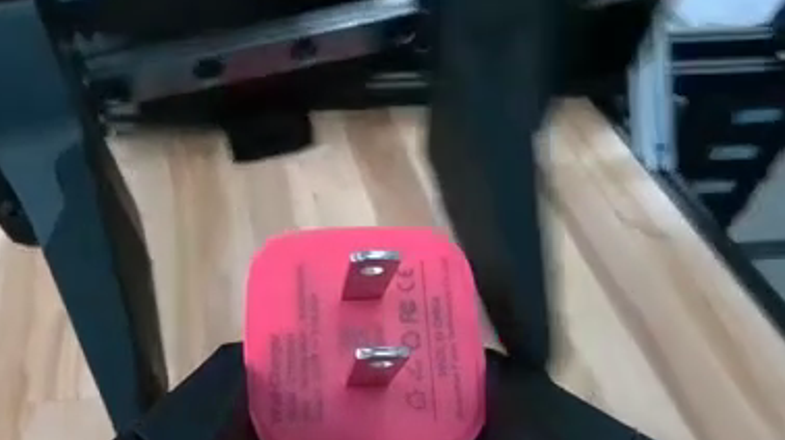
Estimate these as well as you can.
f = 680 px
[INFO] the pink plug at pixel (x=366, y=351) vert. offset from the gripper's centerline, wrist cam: up 15 mm
